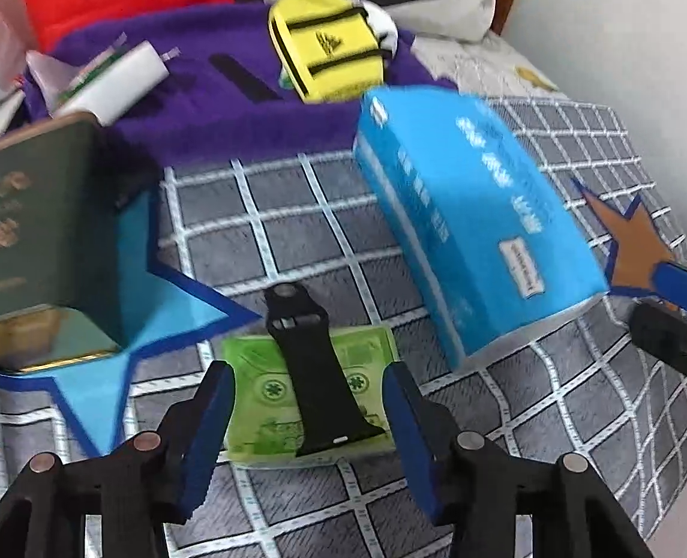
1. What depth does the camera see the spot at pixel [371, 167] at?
The range from the camera to the spot at pixel [371, 167] is 21.9cm.
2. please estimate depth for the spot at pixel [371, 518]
Looking through the camera, the spot at pixel [371, 518] is about 13.9cm away.
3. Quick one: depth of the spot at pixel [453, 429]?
Measured from the camera, the spot at pixel [453, 429] is 8.3cm away.
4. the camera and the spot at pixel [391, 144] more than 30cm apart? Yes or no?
no
